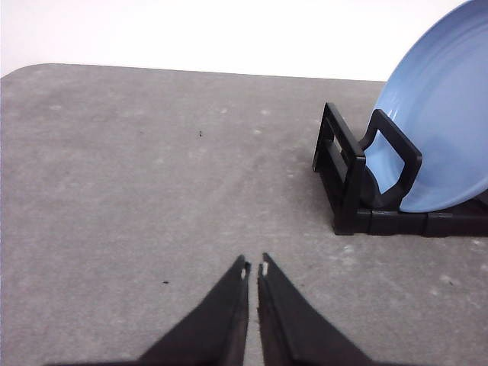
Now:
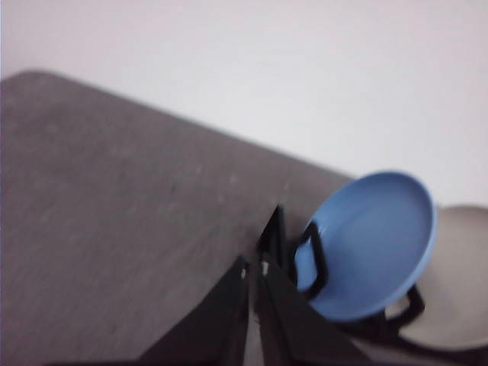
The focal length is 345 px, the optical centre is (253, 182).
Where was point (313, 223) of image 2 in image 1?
[377, 110]
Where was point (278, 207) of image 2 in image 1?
[327, 105]
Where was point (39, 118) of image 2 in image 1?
[40, 102]
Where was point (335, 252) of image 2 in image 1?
[416, 138]
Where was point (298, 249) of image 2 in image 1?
[367, 153]
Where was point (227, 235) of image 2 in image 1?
[275, 162]
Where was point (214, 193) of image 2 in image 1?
[248, 127]
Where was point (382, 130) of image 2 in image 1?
[424, 11]
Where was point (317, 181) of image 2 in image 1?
[362, 93]
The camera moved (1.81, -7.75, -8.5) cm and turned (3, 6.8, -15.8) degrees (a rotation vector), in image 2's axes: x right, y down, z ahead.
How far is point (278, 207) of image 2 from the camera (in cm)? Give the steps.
Same point in image 1: (327, 105)
Lens distortion: small
Without the rotation = (327, 105) rotated by (-3, -6.8, 15.8) degrees = (300, 142)
Parallax in y = 142 - 207 = -65 px
Pixels from centre = 142 - 182 = -40 px
Depth = (focal length × move down - pixels from centre × move ahead) / parallax = (345 × (-7.75) - (-40) × (-8.5)) / (-65) = (-2673.75 - 340) / (-65) = -3013.75 / (-65) = 46.4 cm
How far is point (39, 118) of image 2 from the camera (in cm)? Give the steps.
Same point in image 1: (40, 102)
Lens distortion: small
Without the rotation = (40, 102) rotated by (-3, -6.8, 15.8) degrees = (14, 51)
Parallax in y = 51 - 118 = -67 px
Pixels from centre = 51 - 182 = -131 px
Depth = (focal length × move down - pixels from centre × move ahead) / parallax = (345 × (-7.75) - (-131) × (-8.5)) / (-67) = (-2673.75 - 1113.5) / (-67) = -3787.25 / (-67) = 56.5 cm
